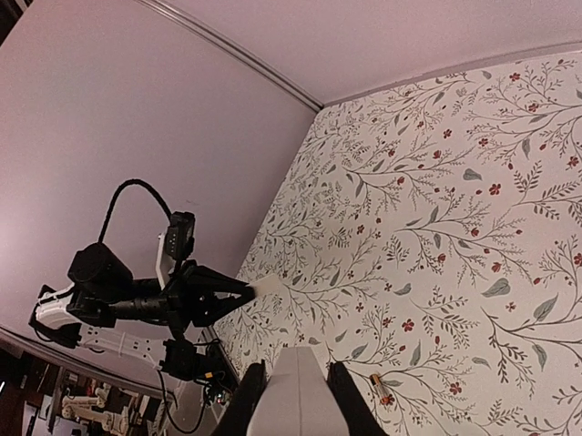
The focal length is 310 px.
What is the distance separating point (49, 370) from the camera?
262.0 cm

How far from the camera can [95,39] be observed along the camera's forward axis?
2.061 feet

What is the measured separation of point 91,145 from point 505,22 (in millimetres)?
915

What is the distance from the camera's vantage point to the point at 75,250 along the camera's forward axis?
0.680 metres

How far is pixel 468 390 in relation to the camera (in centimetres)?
24.8

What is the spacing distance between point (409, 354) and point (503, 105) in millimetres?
364

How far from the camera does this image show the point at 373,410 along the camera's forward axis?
326 millimetres

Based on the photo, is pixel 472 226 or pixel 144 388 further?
pixel 144 388

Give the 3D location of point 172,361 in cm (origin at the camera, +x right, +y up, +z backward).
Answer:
(-25.5, -31.0, -59.0)

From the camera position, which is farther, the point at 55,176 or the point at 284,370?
the point at 55,176

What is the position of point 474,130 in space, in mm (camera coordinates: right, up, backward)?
(265, 127, -386)

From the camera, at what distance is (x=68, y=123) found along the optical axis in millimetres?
635

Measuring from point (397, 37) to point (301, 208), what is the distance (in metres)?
0.424

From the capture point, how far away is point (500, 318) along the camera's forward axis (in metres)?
0.258

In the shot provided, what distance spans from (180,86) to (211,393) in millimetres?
787

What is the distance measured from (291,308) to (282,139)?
0.528 meters

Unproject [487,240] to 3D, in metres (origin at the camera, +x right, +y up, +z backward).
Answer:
(0.227, -0.027, -0.310)

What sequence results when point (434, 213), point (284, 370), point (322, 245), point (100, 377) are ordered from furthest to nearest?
point (100, 377) → point (322, 245) → point (434, 213) → point (284, 370)

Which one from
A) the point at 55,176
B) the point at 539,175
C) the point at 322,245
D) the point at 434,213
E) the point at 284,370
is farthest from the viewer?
the point at 55,176

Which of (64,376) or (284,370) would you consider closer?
(284,370)

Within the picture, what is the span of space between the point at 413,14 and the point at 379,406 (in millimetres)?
598

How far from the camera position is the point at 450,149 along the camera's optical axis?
41.3 cm

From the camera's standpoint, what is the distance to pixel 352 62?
65.0 cm
